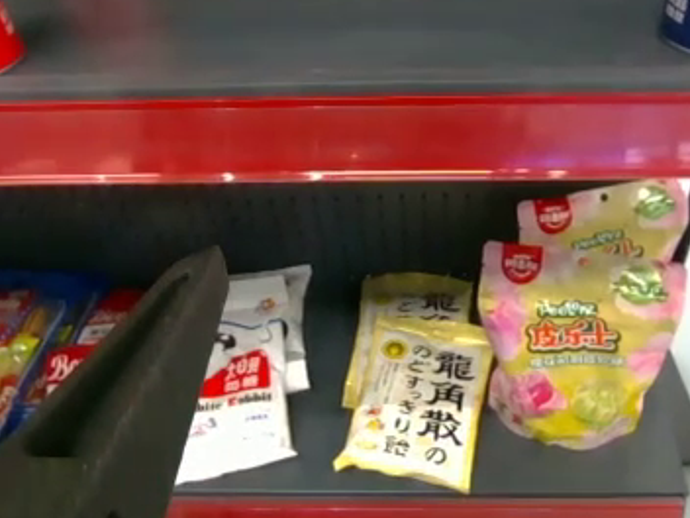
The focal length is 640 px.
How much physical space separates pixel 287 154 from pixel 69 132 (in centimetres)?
10.7

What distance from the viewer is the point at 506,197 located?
0.728 meters

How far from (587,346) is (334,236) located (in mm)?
348

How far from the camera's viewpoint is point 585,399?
581 millimetres

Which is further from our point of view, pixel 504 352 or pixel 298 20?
pixel 504 352

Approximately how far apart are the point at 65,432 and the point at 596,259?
517 mm

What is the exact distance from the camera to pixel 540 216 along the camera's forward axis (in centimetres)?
59.0

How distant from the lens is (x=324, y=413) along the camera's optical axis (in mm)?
685

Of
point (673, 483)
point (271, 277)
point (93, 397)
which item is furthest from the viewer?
point (271, 277)

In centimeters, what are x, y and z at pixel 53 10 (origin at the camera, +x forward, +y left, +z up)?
(43.6, 17.8, 15.3)

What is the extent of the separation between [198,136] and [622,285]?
1.219ft

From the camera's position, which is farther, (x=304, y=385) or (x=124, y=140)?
(x=304, y=385)

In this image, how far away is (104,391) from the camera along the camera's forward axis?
9.4 cm

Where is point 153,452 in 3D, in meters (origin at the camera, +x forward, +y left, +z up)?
(0.096, 0.027, -0.028)

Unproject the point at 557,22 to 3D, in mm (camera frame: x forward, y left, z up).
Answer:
(355, -119, 131)

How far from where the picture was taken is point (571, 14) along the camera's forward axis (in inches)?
14.29

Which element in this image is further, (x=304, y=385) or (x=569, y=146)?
(x=304, y=385)

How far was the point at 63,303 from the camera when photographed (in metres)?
0.818

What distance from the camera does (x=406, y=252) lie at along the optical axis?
2.630 feet

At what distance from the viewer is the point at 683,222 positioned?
1.965ft

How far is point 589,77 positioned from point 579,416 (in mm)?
391

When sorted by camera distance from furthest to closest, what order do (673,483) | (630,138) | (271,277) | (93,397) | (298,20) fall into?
(271,277)
(673,483)
(298,20)
(630,138)
(93,397)

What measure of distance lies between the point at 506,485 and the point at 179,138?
45.2cm
